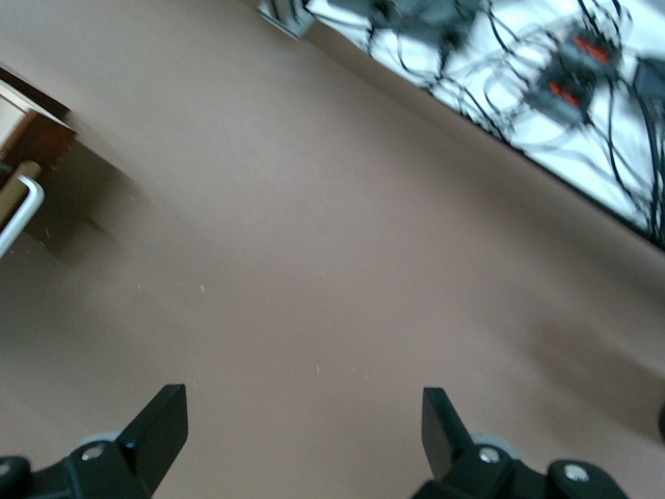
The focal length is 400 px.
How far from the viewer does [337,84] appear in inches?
25.28

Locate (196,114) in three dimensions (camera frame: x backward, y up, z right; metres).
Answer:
(-0.650, 0.221, -0.224)

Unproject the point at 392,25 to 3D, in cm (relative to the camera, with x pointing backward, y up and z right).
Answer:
(-57.9, 32.7, 8.3)

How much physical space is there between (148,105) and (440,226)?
0.511m

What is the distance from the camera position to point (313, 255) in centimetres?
62.9

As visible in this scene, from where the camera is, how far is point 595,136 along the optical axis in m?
0.555

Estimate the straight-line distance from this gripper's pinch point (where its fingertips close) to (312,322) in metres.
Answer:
0.463

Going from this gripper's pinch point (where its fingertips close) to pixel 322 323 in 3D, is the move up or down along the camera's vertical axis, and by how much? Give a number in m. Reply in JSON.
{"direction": "down", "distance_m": 0.052}

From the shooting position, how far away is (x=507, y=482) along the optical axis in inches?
3.79

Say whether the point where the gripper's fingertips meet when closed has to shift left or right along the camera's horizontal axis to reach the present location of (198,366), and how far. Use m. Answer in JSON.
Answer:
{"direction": "left", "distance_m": 0.203}

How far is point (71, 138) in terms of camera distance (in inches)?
22.18

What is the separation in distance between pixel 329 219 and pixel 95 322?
0.411 m

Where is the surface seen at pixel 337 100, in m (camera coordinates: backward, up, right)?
(-0.641, 0.241, 0.003)

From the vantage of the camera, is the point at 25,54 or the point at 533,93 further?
the point at 25,54

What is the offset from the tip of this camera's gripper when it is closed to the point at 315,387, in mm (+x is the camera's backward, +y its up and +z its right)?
(-454, -150, -20)

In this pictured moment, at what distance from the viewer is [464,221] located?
62.0 centimetres

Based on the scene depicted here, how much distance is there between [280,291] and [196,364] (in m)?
0.174

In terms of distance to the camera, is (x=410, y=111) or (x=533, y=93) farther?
(x=410, y=111)

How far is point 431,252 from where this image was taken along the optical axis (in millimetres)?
620

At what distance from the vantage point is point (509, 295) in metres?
0.611

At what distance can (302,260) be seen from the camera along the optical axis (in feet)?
2.064

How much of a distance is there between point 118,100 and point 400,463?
731mm

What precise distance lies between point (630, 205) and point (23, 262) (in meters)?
0.936

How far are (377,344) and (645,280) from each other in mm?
417
